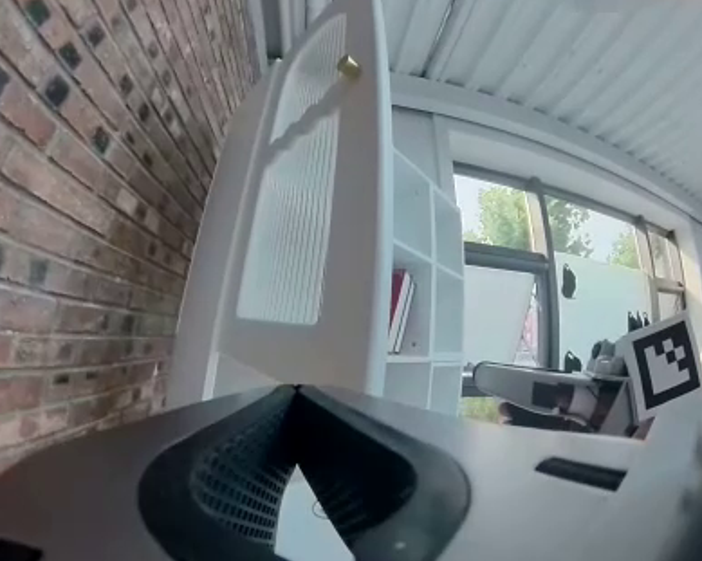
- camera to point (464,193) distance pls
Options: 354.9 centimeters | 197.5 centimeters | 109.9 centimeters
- 197.5 centimeters
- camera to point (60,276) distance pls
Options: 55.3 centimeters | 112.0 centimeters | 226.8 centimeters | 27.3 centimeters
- 27.3 centimeters
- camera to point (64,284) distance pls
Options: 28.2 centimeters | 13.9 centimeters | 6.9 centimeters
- 28.2 centimeters
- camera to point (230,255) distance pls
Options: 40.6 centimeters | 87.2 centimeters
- 40.6 centimeters
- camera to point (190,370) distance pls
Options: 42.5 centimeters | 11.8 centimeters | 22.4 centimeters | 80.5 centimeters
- 42.5 centimeters
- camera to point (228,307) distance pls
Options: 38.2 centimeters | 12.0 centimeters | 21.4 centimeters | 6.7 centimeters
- 38.2 centimeters
